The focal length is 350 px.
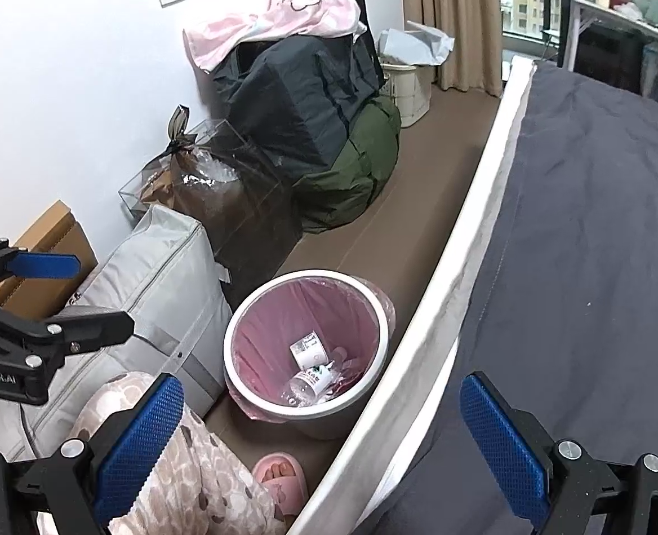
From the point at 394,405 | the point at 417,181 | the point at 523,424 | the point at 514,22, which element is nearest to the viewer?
the point at 523,424

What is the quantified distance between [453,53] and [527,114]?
155.3 centimetres

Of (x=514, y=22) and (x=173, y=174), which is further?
(x=514, y=22)

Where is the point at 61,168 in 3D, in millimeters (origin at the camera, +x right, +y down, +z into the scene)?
(-551, -212, 541)

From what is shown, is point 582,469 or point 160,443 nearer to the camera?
point 582,469

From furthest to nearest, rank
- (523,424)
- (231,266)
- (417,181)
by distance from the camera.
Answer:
(417,181)
(231,266)
(523,424)

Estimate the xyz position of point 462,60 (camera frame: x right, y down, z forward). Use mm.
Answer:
(768, -1199, 1639)

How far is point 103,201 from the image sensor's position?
657 mm

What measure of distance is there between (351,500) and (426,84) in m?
1.671

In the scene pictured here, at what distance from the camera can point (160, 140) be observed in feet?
2.434

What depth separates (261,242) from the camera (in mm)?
892

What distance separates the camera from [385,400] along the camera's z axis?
252 millimetres

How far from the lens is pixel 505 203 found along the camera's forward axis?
318 millimetres

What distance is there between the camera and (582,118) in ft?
1.636

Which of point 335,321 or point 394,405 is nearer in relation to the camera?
point 394,405

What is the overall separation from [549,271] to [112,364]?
57.2 cm

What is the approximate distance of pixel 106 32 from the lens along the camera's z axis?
19.70 inches

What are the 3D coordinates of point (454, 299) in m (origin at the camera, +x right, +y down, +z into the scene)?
(0.100, 0.024, 0.264)

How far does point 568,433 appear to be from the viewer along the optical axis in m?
0.192

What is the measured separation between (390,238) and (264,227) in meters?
0.377

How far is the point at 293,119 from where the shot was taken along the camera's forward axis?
791mm

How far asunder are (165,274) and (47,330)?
422mm

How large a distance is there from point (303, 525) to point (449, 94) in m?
2.060
